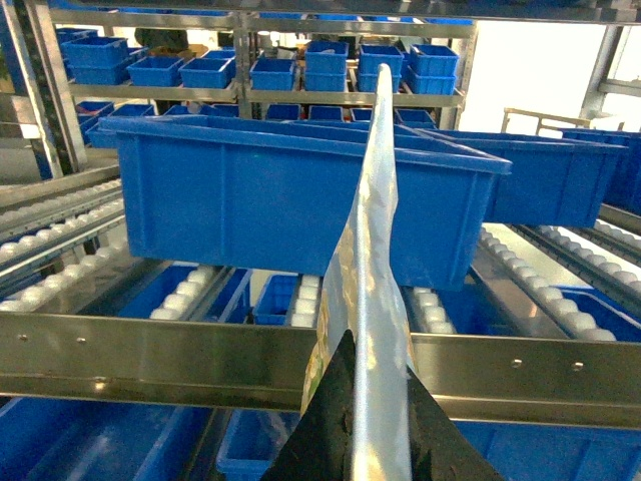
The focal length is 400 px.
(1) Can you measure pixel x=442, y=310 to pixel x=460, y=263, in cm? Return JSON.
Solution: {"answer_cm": 7.4}
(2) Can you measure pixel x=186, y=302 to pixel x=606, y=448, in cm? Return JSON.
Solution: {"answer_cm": 77.4}
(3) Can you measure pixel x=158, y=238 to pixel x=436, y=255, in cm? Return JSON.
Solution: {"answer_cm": 36.0}
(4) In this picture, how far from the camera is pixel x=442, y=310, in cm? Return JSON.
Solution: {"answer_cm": 48.9}
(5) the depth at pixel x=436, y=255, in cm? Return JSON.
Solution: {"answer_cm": 52.1}
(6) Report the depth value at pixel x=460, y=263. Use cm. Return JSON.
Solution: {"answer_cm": 52.4}
